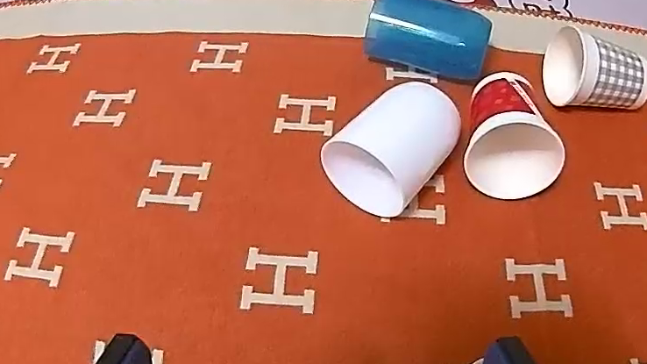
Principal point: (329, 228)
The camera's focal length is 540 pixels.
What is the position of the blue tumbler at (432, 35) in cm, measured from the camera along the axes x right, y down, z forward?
(9.6, -13.5, 44.1)
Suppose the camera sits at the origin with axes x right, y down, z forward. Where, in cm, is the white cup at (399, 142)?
(5.3, -3.4, 35.6)
